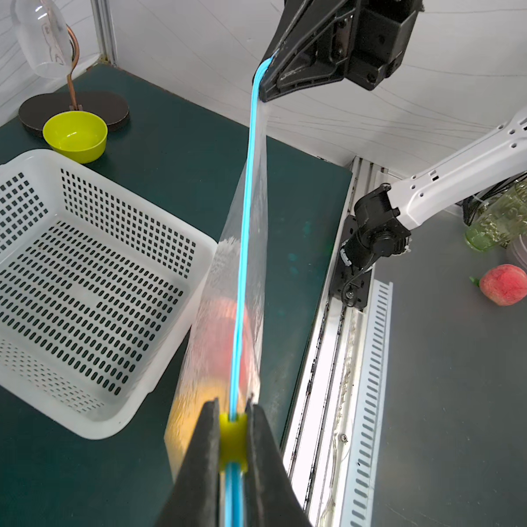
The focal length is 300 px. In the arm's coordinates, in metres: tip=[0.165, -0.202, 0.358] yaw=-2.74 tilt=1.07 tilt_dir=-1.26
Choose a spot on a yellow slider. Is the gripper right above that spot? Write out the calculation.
Yellow slider: pixel (232, 440)
Where the gripper would land: (238, 421)
Error right in the picture ≈ -0.003 m
Error up in the picture ≈ -0.005 m
Picture right, in the arm's axes = (cos(yaw), sin(yaw)) = (cos(-2.74), sin(-2.74)) = (-0.920, -0.391)
Picture up, in the arm's axes = (-sin(yaw), cos(yaw)) = (0.391, -0.920)
Move = error right × picture right + error up × picture up = -0.003 × (-0.920, -0.391) + (-0.005) × (0.391, -0.920) = (0.001, 0.006) m
New position = tip + move = (0.165, -0.202) + (0.001, 0.006) = (0.166, -0.196) m
Distance to move = √(0.001² + 0.006²) = 0.006 m
Lined up (within 0.02 m)? 0.006 < 0.02, so yes
